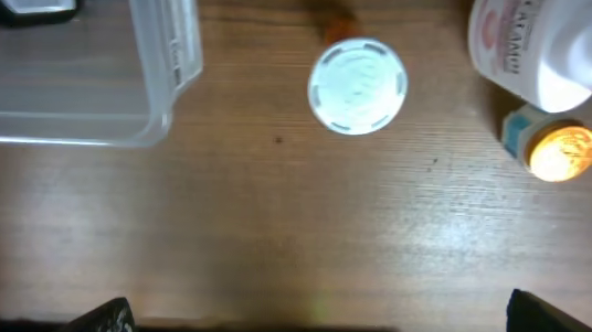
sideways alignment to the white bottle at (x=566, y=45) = right by 107 mm
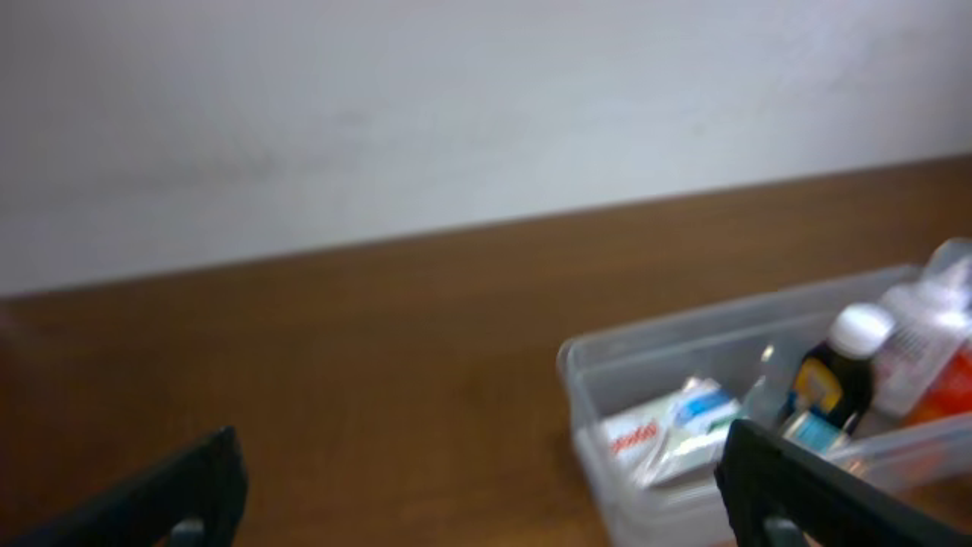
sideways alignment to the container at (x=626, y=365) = right by 111 mm
